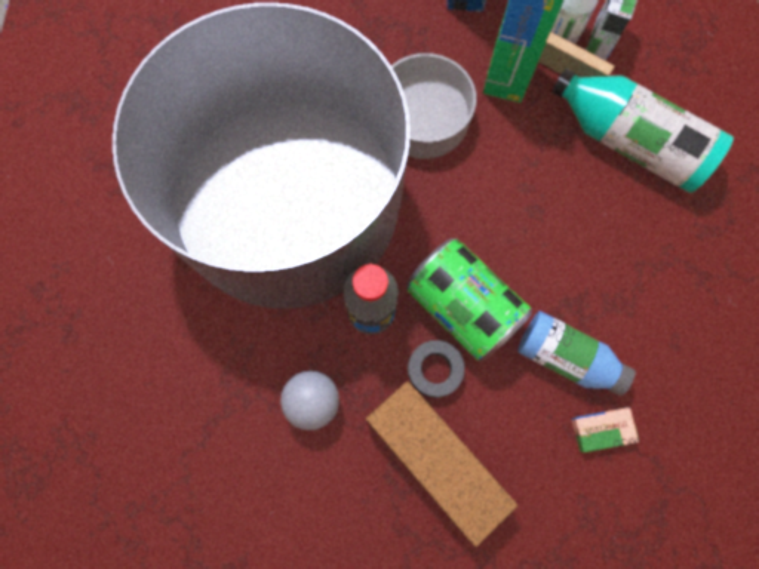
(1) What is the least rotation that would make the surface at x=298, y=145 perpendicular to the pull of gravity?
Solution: 0°.
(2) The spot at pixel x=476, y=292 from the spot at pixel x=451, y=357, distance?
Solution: 8.0cm.
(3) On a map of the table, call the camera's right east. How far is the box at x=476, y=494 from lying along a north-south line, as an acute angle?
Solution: 43°.
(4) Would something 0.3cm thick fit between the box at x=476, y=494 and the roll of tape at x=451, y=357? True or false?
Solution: True.
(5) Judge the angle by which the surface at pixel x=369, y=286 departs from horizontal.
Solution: 0°.
